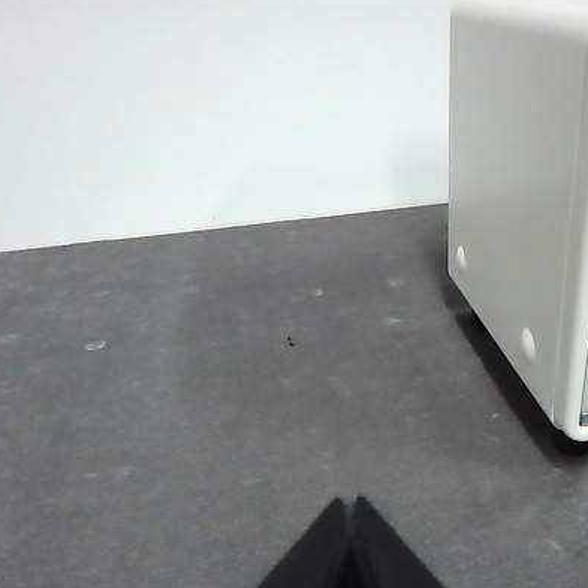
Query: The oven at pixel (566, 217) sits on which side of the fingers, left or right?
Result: Right
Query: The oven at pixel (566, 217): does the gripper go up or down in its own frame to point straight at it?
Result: Up
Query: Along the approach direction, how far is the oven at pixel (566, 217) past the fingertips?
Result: 17.9 centimeters
